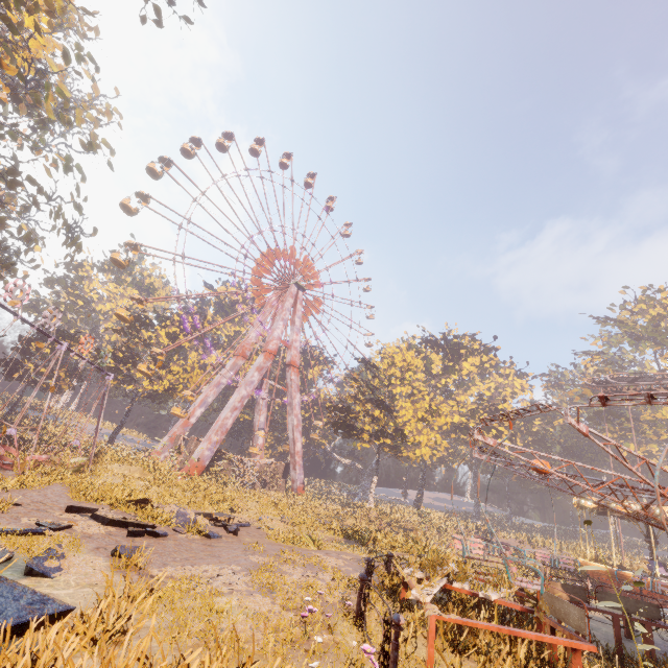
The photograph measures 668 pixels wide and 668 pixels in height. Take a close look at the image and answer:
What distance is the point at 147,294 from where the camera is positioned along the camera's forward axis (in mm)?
75500

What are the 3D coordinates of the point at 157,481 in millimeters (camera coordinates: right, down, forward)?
(-11248, 9390, 21234)

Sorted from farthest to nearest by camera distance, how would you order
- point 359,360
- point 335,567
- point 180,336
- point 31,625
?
1. point 180,336
2. point 359,360
3. point 335,567
4. point 31,625

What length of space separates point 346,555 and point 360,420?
85.3 feet

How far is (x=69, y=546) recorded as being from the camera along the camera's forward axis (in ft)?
24.2

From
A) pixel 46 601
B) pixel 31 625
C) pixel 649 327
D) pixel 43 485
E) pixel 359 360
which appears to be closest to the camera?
pixel 31 625

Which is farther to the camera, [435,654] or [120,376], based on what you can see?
[120,376]

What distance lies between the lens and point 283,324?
43594 millimetres

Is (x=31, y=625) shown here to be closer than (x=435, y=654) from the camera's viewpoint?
Yes

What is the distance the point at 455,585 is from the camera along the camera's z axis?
717 centimetres

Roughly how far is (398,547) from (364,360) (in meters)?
24.6

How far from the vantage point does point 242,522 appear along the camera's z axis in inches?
619

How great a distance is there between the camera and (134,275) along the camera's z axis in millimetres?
72125

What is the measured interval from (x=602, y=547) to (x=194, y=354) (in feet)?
243

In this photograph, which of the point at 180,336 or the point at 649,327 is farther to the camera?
the point at 649,327

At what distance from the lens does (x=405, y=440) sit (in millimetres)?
36312

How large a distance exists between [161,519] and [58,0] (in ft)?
92.1

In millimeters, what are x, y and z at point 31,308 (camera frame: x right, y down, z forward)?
(-60444, -5115, 66812)

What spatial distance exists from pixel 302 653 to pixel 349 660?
2.28 feet

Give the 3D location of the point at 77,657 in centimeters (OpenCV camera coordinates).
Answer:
(-293, 370, 382)

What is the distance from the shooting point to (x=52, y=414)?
182 ft

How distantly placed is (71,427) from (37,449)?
1091 inches

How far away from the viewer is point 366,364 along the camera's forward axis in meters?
38.8
